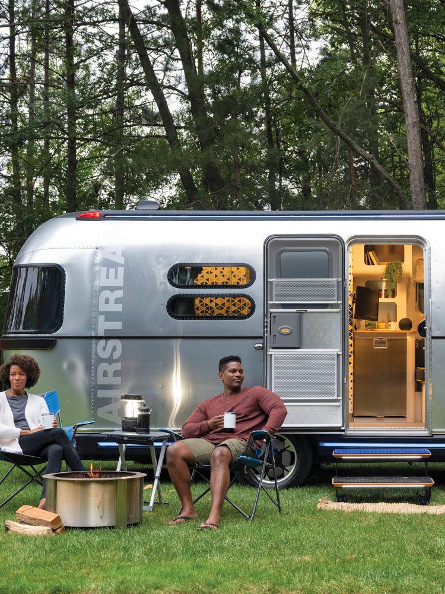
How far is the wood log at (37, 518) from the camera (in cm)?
558.2
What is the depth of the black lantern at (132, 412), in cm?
714.5
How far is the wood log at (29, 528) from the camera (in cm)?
550.0
